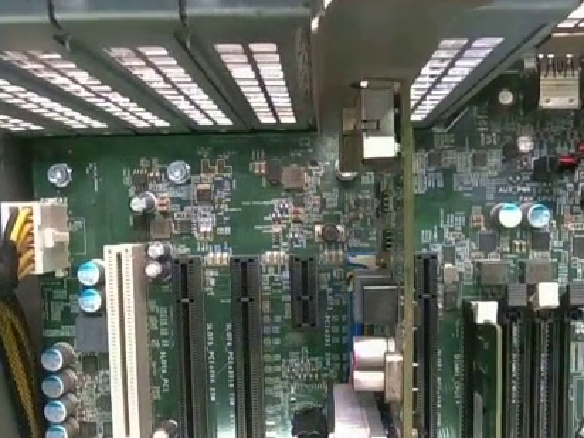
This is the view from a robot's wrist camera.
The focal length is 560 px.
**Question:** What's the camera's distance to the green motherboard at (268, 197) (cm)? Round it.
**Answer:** 20 centimeters

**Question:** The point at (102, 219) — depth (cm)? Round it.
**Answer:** 20 centimeters

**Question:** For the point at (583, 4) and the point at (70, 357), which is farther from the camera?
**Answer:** The point at (70, 357)

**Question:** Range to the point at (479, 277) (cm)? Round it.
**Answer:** 19 centimeters

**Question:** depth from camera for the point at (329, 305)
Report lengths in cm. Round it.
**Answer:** 20 centimeters

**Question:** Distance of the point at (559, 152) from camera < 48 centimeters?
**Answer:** Yes

